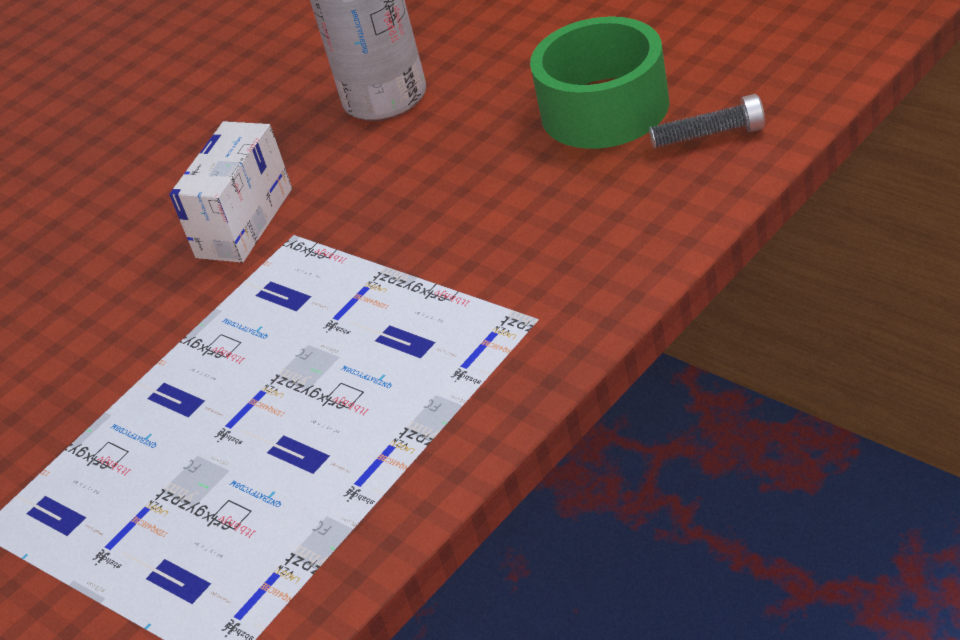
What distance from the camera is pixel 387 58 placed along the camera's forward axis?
44.71 inches

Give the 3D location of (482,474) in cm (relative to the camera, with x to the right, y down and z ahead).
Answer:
(0.1, 8.8, 89.0)

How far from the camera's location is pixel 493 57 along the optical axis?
47.51 inches

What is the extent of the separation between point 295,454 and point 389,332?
110 mm

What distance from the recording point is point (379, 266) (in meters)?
1.04

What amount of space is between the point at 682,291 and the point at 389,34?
0.31 metres

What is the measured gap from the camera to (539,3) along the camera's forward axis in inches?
49.28

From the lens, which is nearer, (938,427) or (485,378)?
(485,378)

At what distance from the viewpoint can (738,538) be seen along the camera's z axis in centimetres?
171.1

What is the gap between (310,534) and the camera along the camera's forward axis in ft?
2.89

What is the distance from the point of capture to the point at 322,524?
2.904 feet

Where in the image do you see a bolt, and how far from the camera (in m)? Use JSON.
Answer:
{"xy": [712, 122], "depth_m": 1.064}

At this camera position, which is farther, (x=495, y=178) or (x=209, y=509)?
(x=495, y=178)

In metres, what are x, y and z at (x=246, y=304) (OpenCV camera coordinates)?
(-0.156, -0.010, 1.043)

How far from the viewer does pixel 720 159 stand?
3.475 feet

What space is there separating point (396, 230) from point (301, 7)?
0.34 metres

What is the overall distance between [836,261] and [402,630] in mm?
612

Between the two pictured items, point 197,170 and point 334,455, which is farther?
point 197,170
